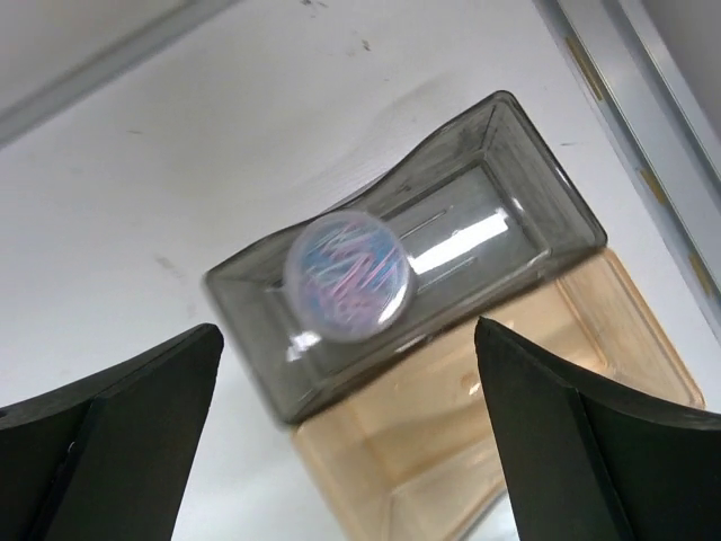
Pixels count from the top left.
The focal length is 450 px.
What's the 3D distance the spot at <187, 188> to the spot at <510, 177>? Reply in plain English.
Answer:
Estimated: 186 mm.
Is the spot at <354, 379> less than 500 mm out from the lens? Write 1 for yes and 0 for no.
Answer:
1
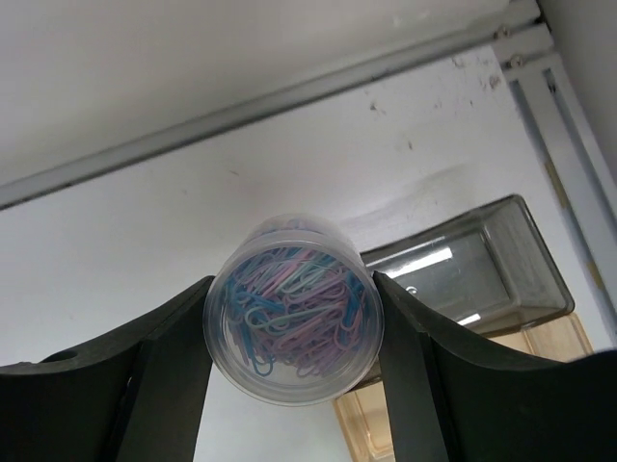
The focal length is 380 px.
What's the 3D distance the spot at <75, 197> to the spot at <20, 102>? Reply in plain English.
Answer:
Estimated: 89 mm.
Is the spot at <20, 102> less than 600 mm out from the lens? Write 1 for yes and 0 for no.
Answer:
1
